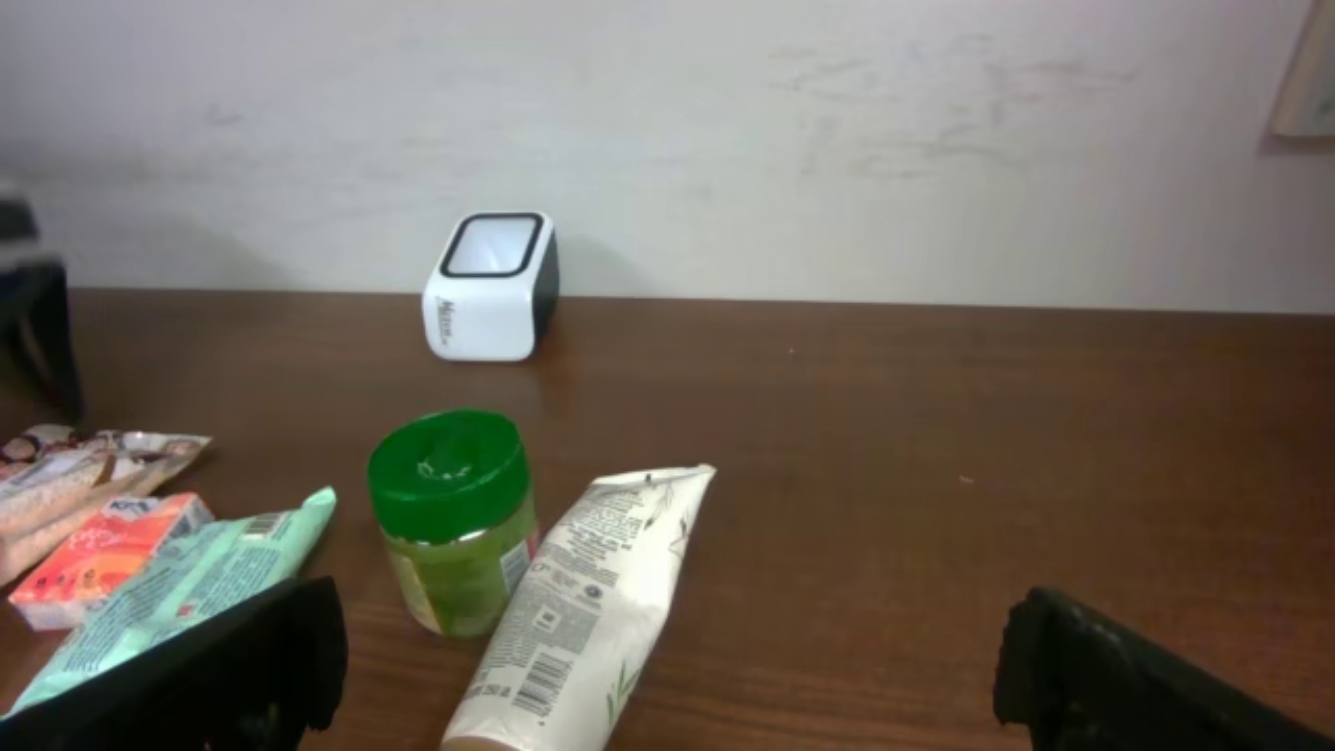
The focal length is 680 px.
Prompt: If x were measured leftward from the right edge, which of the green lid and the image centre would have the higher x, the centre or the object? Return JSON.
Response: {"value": "the object"}

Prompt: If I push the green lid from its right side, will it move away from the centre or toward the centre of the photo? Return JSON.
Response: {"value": "away from the centre"}

